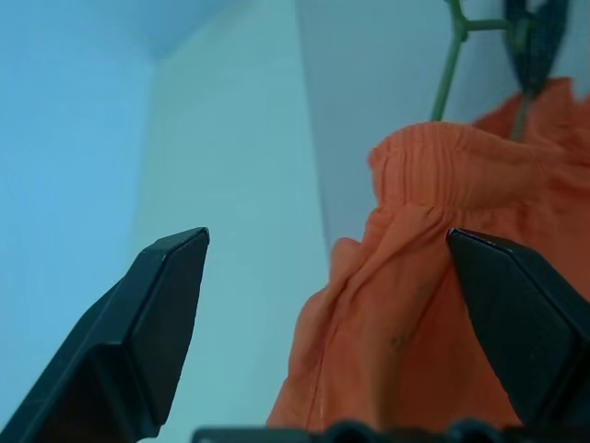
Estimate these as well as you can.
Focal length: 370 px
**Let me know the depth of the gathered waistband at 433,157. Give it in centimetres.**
10.8 centimetres.

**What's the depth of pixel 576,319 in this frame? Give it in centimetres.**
6.3 centimetres.

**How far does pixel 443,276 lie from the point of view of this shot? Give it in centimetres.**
10.5 centimetres.

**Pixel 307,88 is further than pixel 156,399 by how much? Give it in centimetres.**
37.8 centimetres.

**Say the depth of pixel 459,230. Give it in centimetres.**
10.2 centimetres.

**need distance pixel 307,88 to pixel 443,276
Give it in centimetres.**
38.7 centimetres.

